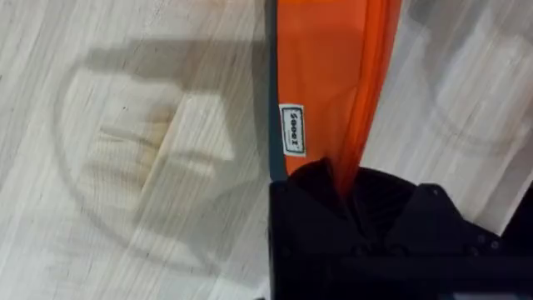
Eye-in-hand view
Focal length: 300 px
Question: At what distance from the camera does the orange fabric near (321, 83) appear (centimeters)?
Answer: 18.8 centimeters.

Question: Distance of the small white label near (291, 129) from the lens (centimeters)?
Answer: 20.6 centimeters.

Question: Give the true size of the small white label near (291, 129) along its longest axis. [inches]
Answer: 1.4 inches.

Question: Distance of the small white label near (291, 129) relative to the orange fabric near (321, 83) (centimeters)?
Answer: 3.6 centimeters.

